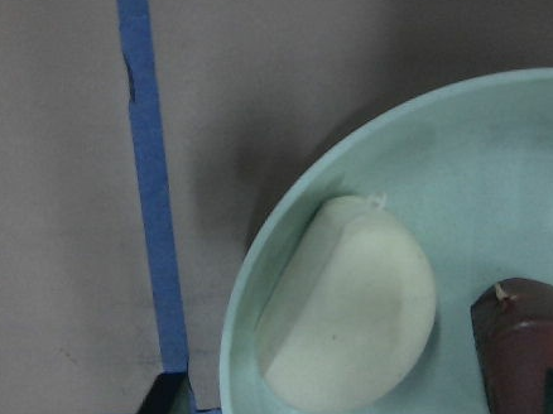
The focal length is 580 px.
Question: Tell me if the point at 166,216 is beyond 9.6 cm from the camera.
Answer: yes

